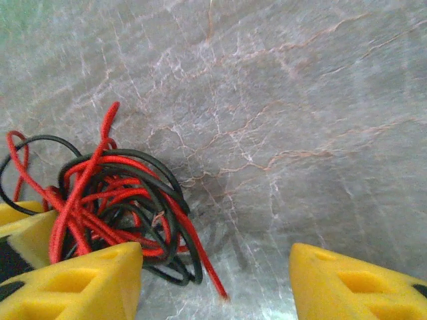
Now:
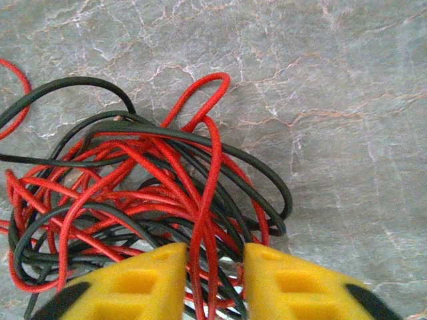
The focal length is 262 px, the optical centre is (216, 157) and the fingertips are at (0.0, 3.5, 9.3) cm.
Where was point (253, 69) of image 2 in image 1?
[228, 122]
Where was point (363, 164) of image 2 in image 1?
[341, 201]
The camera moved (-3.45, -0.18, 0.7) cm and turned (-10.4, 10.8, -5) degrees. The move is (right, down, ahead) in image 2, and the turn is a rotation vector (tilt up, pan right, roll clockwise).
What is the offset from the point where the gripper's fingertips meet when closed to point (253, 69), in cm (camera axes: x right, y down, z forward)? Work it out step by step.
In image 1: (228, 122)
Lens distortion: small
With the camera's turn undone = (228, 122) rotated by (10.4, -10.8, 5) degrees = (183, 70)
Shift in x = 183 - 253 = -70 px
Pixels from centre = 183 - 216 = -33 px
Depth = (focal length · move right - pixels from centre · move ahead) / shift = (262 · (-3.45) - (-33) · 0.7) / (-70) = (-903.9 - (-23.1)) / (-70) = -880.8 / (-70) = 12.6 cm
Right of the camera = (x - centre x) · depth / focal length = (253 - 216) · 12.6 / 262 = 1.8 cm
Down from the camera = (y - centre y) · depth / focal length = (69 - 157) · 12.6 / 262 = -4.2 cm
From the fingertips = (right, down, depth) - fingertips = (1.8, -4.2, 12.6) - (0.0, 3.5, 9.3) = (1.8, -7.7, 3.3) cm
Between the fingers? no
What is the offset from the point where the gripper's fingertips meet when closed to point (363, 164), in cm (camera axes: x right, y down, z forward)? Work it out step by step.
In image 1: (341, 201)
Lens distortion: small
With the camera's turn undone = (341, 201) rotated by (10.4, -10.8, 5) degrees = (281, 159)
Shift in x = 281 - 363 = -82 px
Pixels from centre = 281 - 216 = 65 px
Depth = (focal length · move right - pixels from centre · move ahead) / shift = (262 · (-3.45) - 65 · 0.7) / (-82) = (-903.9 - 45.5) / (-82) = -949.4 / (-82) = 11.6 cm
Right of the camera = (x - centre x) · depth / focal length = (363 - 216) · 11.6 / 262 = 6.5 cm
Down from the camera = (y - centre y) · depth / focal length = (164 - 157) · 11.6 / 262 = 0.3 cm
From the fingertips = (right, down, depth) - fingertips = (6.5, 0.3, 11.6) - (0.0, 3.5, 9.3) = (6.5, -3.2, 2.3) cm
Between the fingers? no
